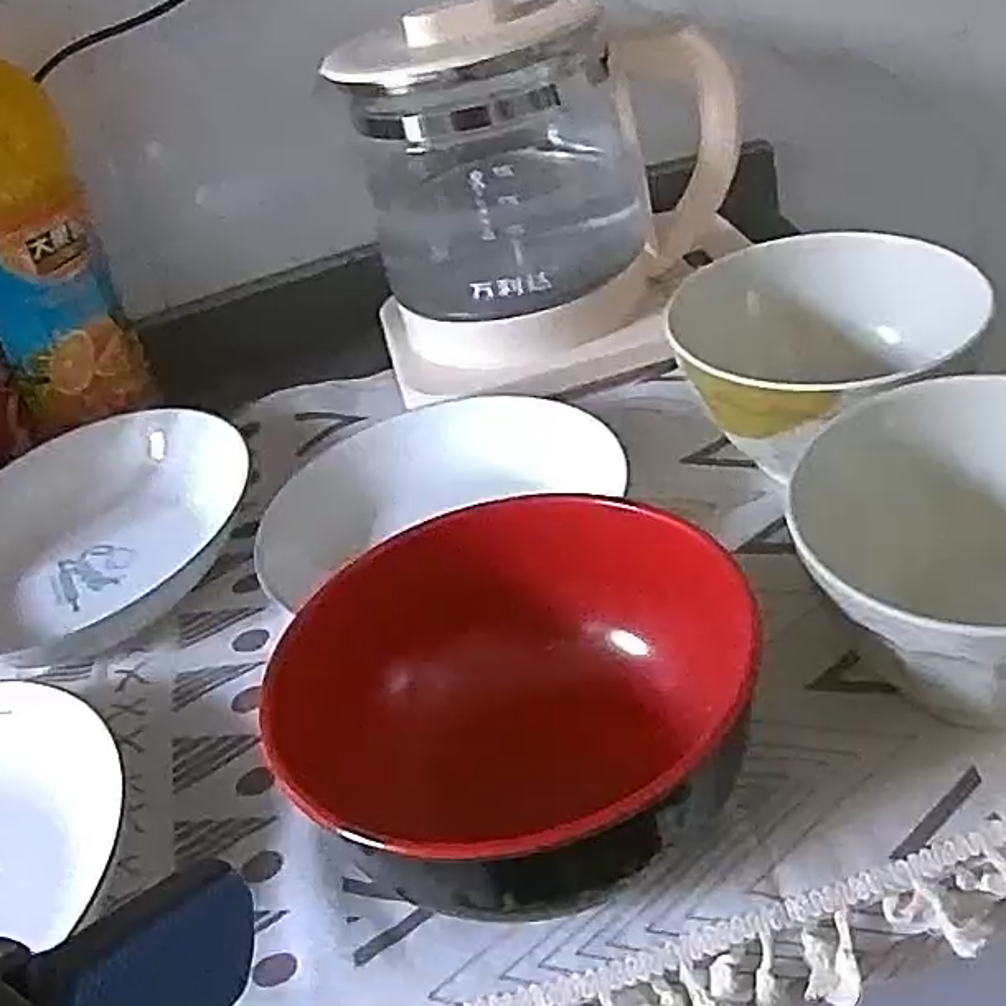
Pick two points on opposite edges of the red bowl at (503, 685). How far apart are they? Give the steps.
True span ≈ 16.5 cm
Edge pixels: (272, 770), (748, 588)
Span in the image = sqrt((748 - 272)^2 + (770 - 588)^2) = 510 px
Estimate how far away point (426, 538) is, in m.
0.43
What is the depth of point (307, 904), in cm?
40.7
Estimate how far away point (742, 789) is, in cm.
41.4
